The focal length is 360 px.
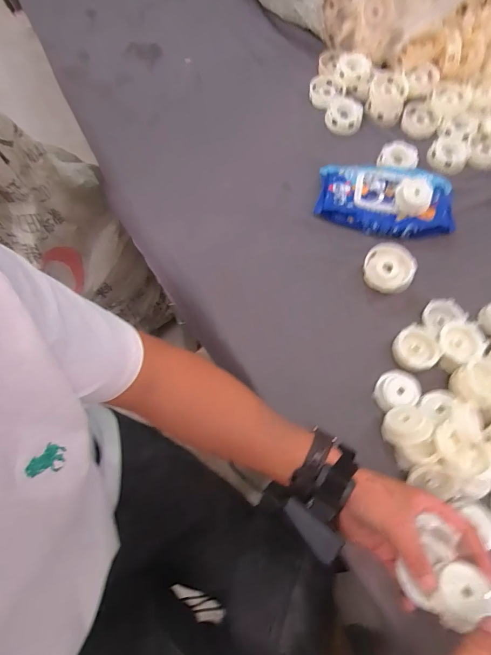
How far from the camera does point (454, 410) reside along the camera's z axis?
0.408 metres

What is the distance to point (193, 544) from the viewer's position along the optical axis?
48.6cm

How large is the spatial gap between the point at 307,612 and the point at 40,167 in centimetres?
72.6

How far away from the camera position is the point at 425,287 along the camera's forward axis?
518 mm

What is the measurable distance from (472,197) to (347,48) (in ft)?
1.240

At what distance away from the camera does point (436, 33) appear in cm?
61.7

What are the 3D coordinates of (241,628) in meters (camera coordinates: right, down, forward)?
(-0.005, 0.349, 0.414)

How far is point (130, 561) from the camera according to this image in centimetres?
44.8

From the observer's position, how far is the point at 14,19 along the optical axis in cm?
161.5

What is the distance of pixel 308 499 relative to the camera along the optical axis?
0.377 meters

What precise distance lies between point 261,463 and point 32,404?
0.237 metres

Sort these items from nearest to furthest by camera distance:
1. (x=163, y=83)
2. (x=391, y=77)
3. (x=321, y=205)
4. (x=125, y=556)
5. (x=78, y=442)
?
(x=78, y=442), (x=125, y=556), (x=321, y=205), (x=391, y=77), (x=163, y=83)

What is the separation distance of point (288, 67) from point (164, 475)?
2.392ft

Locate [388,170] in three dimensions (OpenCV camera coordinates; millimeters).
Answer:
(223, -245, 559)

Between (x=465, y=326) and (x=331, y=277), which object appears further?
(x=331, y=277)

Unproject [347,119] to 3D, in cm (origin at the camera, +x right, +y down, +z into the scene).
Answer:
(17.9, -36.6, 63.0)

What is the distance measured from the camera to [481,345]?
449 mm

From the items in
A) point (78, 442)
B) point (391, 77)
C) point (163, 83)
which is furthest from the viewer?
point (163, 83)

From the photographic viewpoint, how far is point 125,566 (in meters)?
0.444

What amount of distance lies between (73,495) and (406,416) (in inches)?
14.23

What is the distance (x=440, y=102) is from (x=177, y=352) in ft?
2.151

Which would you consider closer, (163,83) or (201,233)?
(201,233)
